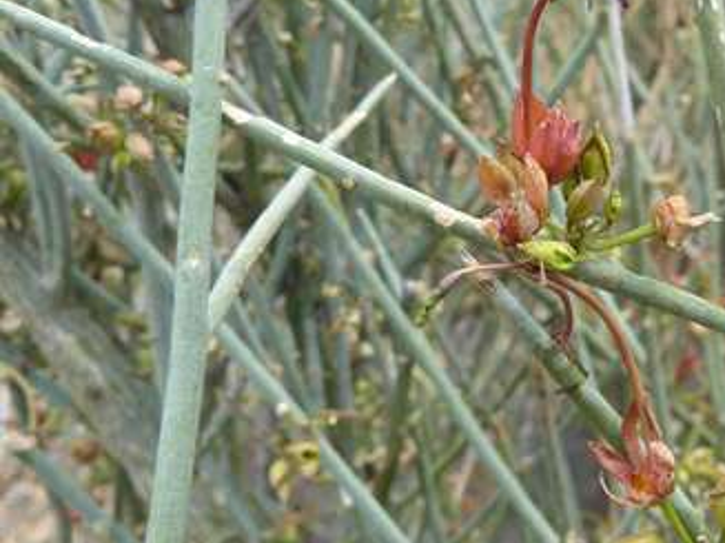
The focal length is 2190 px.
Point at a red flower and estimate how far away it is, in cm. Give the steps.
Position in the image: (637, 459)
Opposite edges: (632, 404), (644, 506)
Span in pixels = √((644 − 632)² + (506 − 404)²) = 103 px
Actual span ≈ 1.2 cm
Distance = focal length × actual span / span in pixels = 2190 × 1.2 / 103 = 25.5 cm
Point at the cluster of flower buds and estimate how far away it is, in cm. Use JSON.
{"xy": [586, 211], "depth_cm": 25.0}
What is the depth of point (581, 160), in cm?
25.8
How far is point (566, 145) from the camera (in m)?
0.254
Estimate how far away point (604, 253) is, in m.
0.254
